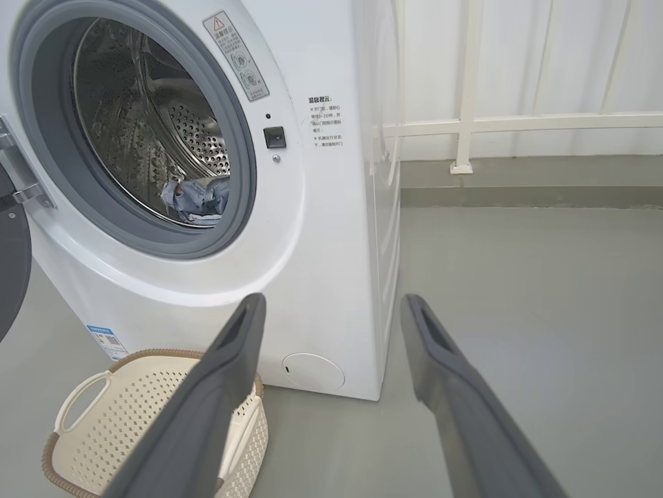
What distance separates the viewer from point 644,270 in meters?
0.727

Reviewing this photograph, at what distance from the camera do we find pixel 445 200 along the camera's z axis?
1026 millimetres

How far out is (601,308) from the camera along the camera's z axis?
654 mm

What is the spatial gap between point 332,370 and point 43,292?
3.154 ft

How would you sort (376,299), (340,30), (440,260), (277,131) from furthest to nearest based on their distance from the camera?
(440,260), (376,299), (277,131), (340,30)

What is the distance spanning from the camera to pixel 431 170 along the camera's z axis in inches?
42.93

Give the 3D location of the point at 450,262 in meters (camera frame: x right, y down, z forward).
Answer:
(0.291, 0.034, 0.836)

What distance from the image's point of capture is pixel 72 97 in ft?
1.413

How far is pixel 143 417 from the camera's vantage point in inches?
21.86

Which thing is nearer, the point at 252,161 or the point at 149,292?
the point at 252,161

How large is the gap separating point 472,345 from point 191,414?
0.643m

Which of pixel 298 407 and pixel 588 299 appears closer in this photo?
pixel 298 407

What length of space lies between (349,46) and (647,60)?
1.016 m

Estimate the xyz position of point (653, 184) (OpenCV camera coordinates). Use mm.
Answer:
(874, -176, 910)

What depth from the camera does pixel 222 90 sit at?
0.321m

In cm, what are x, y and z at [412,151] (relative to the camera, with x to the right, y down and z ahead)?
(26.3, -31.8, 110.7)

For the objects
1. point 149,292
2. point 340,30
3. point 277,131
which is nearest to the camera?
point 340,30

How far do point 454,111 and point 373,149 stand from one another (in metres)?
0.779

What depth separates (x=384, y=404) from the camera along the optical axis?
0.541 meters

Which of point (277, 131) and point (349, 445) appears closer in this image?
point (277, 131)

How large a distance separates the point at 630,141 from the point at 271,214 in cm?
115.2

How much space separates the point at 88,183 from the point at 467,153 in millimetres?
966

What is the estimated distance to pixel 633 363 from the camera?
0.548 meters
